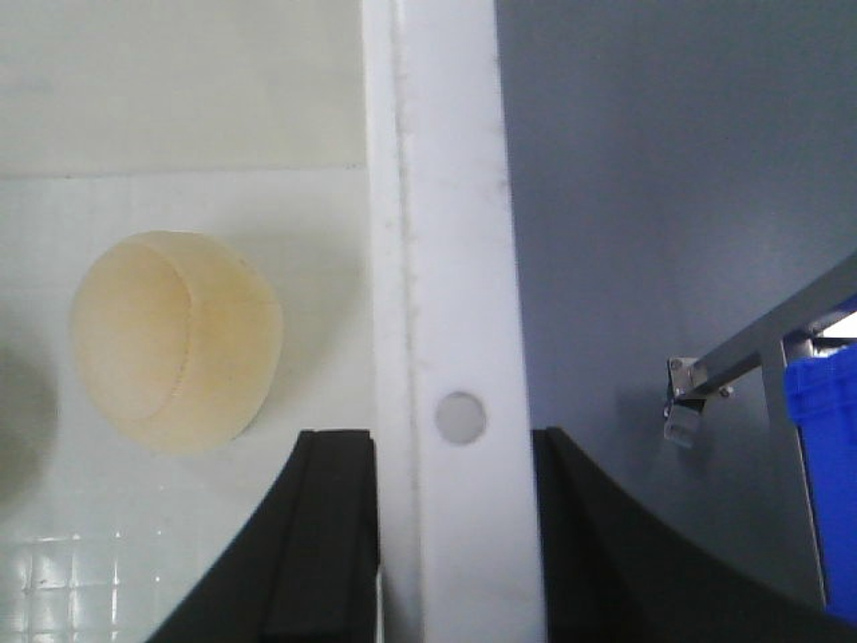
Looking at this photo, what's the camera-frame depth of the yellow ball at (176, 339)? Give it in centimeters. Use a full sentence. Relative to the camera, the yellow ball at (176, 339) sits at a depth of 25 cm.
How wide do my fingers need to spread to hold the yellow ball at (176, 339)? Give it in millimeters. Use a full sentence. A grasp on the yellow ball at (176, 339) requires a jaw opening of about 88 mm.
